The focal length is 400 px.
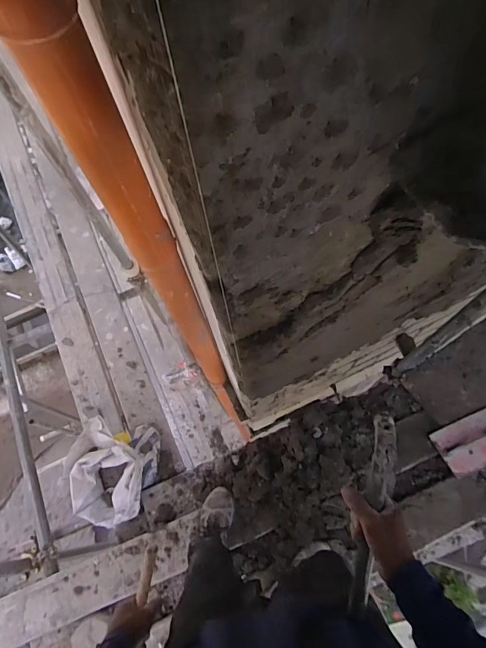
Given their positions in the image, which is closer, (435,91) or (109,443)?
(435,91)

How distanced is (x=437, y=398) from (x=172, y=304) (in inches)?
38.33

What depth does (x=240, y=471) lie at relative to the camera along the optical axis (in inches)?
52.77

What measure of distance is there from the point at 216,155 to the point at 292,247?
0.872 feet

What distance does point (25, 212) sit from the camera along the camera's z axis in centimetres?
191.9

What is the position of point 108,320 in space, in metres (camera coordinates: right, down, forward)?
(-0.581, -0.014, 1.713)

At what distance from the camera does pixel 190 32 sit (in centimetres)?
29.0

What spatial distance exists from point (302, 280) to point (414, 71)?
40.1 cm

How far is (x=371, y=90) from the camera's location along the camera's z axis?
40.1cm

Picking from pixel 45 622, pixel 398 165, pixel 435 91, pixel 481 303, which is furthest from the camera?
pixel 45 622

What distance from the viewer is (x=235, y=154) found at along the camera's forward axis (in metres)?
0.404

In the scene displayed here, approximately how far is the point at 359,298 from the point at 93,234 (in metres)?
1.408

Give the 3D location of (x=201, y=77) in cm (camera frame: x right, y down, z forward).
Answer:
(-3.4, -19.9, 32.1)

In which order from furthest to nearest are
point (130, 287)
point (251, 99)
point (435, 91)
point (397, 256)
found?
point (130, 287) > point (397, 256) > point (435, 91) > point (251, 99)

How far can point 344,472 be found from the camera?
118.3 cm

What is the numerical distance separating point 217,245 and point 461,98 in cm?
32.3

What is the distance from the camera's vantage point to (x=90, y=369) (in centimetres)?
164.1

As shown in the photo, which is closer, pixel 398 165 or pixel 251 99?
pixel 251 99

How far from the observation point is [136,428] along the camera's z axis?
58.98 inches

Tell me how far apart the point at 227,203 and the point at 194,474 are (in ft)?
3.842

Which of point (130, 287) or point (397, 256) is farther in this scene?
point (130, 287)

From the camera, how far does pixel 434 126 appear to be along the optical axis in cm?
46.4

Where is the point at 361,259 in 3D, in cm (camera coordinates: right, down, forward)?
(23.3, -12.7, 78.5)
